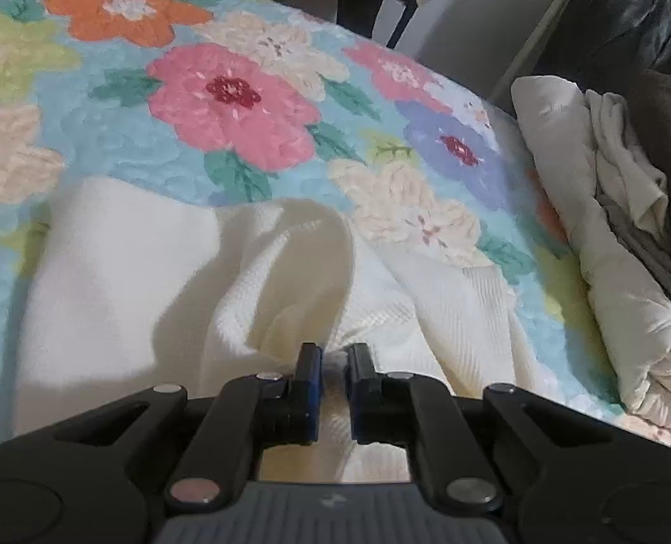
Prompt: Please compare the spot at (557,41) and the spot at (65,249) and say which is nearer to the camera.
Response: the spot at (65,249)

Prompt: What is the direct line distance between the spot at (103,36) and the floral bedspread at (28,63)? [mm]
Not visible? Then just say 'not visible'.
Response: ~86 mm

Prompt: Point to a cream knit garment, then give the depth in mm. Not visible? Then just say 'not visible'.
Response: (173,284), 195 mm

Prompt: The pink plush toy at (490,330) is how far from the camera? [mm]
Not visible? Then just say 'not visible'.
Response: not visible

